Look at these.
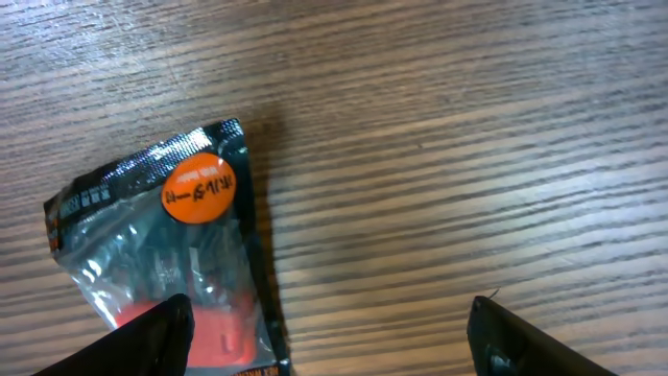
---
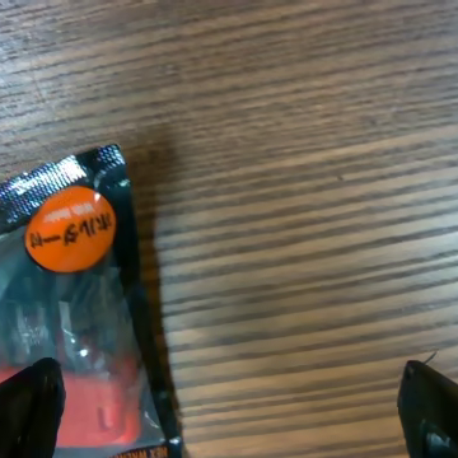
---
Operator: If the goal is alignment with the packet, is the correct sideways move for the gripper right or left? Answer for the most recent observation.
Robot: left
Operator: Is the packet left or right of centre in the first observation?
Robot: left
